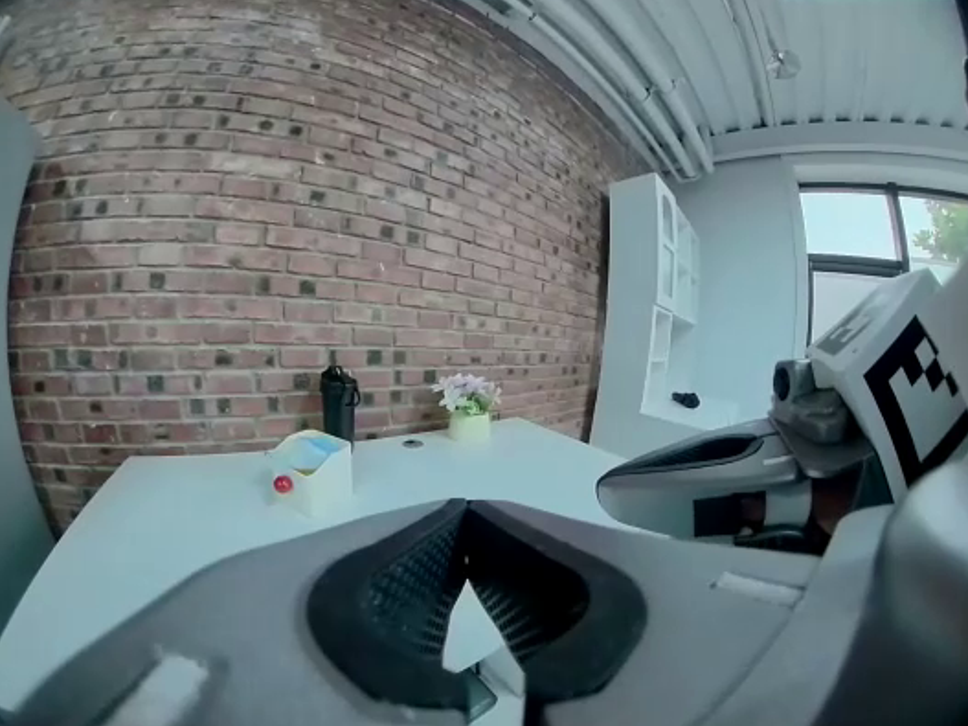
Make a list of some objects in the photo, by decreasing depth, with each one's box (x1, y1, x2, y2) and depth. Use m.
white shelf cabinet: [591, 175, 737, 456], 1.063 m
potted pink flower: [432, 373, 501, 443], 0.760 m
black water bottle: [320, 366, 360, 443], 0.583 m
white tissue box: [270, 430, 353, 516], 0.393 m

